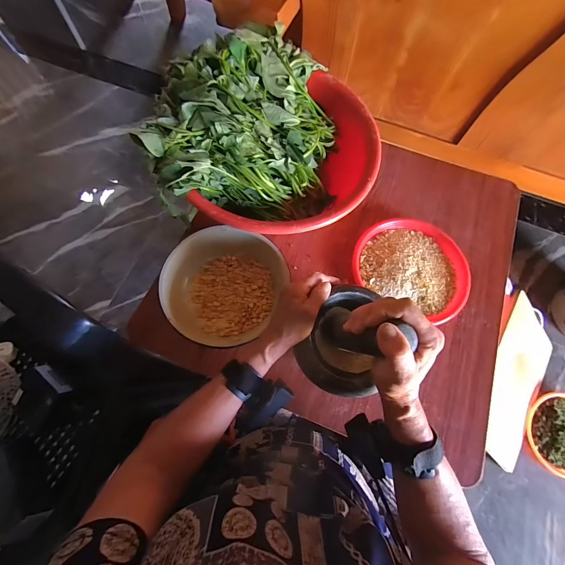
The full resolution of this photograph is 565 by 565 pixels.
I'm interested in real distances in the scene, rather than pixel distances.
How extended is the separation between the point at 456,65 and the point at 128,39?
4.614ft

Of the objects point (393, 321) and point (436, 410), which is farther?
point (436, 410)

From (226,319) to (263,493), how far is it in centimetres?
23.6

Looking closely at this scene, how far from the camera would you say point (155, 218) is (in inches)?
38.91

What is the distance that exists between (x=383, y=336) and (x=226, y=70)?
1.511 feet

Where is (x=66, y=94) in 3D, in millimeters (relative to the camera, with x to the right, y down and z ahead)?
(-853, -744, 1107)

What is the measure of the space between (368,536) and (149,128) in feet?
1.77

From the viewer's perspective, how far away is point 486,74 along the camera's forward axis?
60.1 centimetres

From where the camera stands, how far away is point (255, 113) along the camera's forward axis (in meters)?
0.43

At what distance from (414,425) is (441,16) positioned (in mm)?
701

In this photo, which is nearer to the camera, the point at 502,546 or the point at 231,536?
the point at 231,536

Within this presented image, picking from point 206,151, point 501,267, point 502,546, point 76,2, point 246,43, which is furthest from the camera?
point 76,2

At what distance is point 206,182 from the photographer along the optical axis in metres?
0.41

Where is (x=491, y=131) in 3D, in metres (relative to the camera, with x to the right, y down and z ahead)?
(0.519, -0.373, 0.694)

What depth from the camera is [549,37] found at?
1.577ft

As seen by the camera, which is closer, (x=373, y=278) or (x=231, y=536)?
(x=231, y=536)

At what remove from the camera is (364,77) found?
2.346 ft

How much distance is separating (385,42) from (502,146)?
401mm

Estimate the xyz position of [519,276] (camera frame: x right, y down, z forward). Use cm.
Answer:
(92.9, -2.4, 109.7)

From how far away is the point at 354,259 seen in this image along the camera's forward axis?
0.50 meters

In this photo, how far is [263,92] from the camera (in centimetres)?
45.7

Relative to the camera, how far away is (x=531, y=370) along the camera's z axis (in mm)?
915

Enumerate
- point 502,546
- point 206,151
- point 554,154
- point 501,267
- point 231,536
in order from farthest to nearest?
1. point 502,546
2. point 554,154
3. point 501,267
4. point 206,151
5. point 231,536
